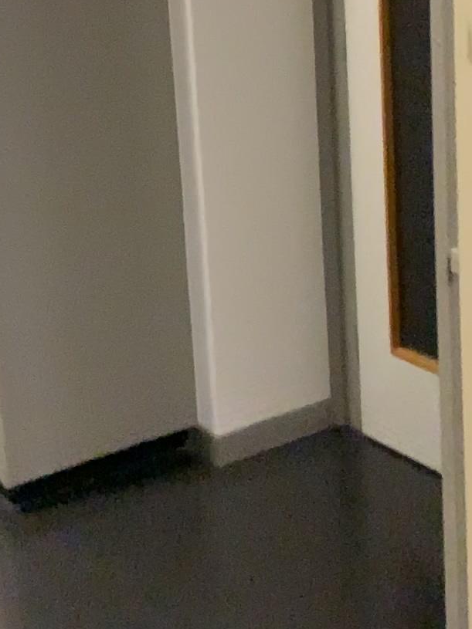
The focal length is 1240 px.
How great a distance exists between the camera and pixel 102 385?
3180 millimetres

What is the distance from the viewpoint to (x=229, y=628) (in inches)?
102

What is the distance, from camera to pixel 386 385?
3228mm

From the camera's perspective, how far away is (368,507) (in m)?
3.04

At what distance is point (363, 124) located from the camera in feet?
10.2

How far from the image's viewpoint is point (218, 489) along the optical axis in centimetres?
317

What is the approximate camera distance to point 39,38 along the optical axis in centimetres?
282

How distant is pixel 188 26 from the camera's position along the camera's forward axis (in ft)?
9.77

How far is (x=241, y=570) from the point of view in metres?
2.80
